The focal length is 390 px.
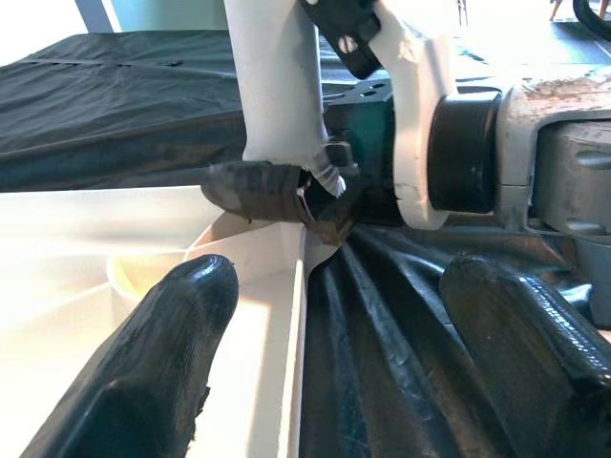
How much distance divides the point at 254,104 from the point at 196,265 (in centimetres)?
10.0

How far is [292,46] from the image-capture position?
0.157 meters

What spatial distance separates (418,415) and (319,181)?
107 mm

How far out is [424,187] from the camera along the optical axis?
13.6 cm

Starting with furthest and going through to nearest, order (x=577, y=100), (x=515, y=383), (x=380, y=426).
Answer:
1. (x=380, y=426)
2. (x=577, y=100)
3. (x=515, y=383)

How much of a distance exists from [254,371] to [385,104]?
122mm

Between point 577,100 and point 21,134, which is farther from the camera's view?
point 21,134

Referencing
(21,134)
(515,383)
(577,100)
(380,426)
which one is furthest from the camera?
(21,134)

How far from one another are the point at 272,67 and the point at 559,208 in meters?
0.118

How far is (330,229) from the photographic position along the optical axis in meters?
0.162

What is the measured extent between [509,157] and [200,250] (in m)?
0.138

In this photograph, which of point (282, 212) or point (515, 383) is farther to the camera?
point (282, 212)

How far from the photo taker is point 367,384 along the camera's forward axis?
178 mm

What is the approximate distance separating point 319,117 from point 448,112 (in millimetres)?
60

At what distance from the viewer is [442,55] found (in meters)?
0.130

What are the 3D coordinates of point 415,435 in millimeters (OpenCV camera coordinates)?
(44, 84, 158)

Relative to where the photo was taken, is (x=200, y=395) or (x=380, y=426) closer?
(x=200, y=395)

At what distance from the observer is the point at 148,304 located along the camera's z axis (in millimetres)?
75

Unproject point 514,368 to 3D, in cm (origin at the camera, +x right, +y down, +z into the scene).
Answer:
(3.8, 2.6, 7.2)

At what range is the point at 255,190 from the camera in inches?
6.59

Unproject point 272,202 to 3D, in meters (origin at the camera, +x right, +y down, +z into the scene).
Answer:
(-0.015, -0.011, 0.165)

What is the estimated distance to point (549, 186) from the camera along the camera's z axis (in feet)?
0.401

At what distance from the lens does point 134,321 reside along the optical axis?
71 mm
